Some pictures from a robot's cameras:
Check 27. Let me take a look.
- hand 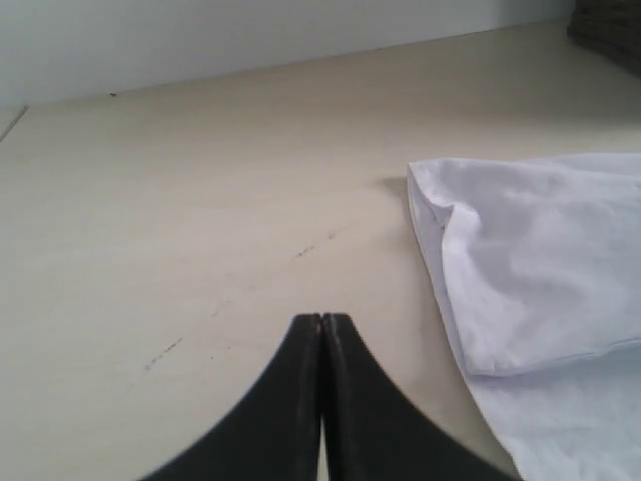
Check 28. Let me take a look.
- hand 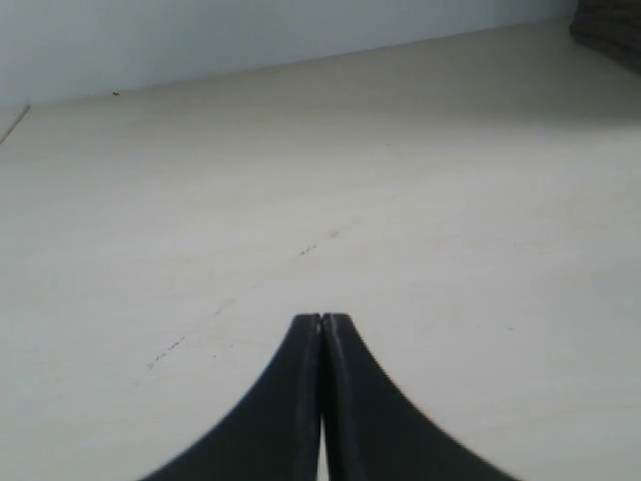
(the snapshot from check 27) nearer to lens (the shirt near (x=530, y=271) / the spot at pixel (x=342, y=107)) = shirt near (x=530, y=271)
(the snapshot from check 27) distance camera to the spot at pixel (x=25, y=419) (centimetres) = 29.5
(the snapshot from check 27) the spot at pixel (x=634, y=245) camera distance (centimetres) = 32.2
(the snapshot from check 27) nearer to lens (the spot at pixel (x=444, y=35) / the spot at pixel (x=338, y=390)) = spot at pixel (x=338, y=390)
